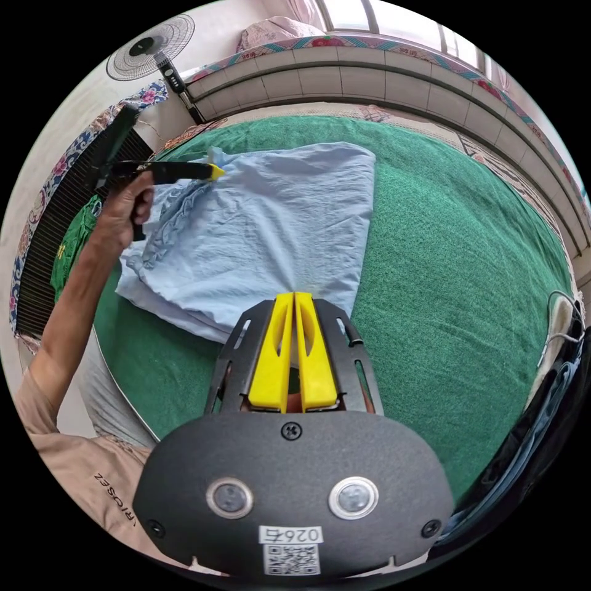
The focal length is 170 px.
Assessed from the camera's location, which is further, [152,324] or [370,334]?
[152,324]

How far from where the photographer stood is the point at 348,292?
26.0cm

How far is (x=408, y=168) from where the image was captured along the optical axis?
309 mm

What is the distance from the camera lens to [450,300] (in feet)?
0.767

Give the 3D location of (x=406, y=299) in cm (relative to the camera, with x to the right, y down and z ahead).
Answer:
(17.8, -0.3, 25.2)

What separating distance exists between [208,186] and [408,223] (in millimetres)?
519

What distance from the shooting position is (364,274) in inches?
10.73

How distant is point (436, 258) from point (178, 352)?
1.860 feet

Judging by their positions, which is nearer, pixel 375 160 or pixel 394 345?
pixel 394 345

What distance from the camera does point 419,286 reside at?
9.93 inches

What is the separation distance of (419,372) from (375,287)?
15.7 cm

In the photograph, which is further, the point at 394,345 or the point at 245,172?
the point at 245,172

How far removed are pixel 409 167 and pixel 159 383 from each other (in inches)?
32.53

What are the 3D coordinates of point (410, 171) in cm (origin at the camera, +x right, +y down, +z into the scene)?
(28.3, -32.4, 30.6)

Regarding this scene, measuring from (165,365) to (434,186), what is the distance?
0.778 metres

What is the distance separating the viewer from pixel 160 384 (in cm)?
31.5

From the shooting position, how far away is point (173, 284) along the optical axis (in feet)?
1.130

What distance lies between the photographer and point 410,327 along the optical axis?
24.2cm

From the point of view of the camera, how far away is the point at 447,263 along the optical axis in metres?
0.248

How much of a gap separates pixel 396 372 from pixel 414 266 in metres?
0.181

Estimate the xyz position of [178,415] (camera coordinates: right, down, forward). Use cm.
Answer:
(-27.4, 26.2, 29.2)
